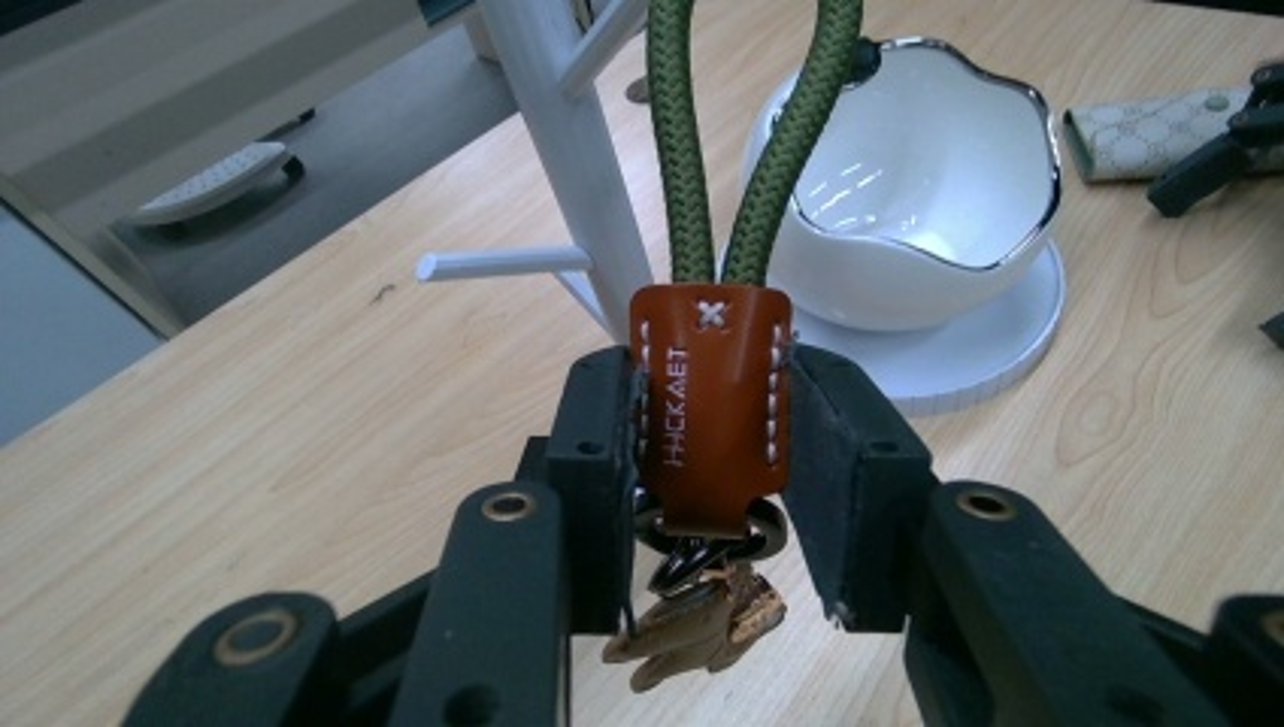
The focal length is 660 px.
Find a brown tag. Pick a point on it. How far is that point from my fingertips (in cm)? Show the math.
Where the fingertips would meet: at (698, 407), depth: about 11.4 cm
Brown tag: at (710, 337), depth: about 9.1 cm
Forward = object depth - fingertip depth = 9.1 - 11.4 = -2.3 cm
Right of the fingertips: about 0.0 cm
Down from the fingertips: about -1.1 cm
Straight-line distance = sqrt(forward^2 + right^2 + down^2) = sqrt((-2.3)^2 + 0.0^2 + (-1.1)^2) = 2.5 cm
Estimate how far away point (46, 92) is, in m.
1.182
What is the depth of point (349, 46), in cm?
147.7
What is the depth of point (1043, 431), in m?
0.276
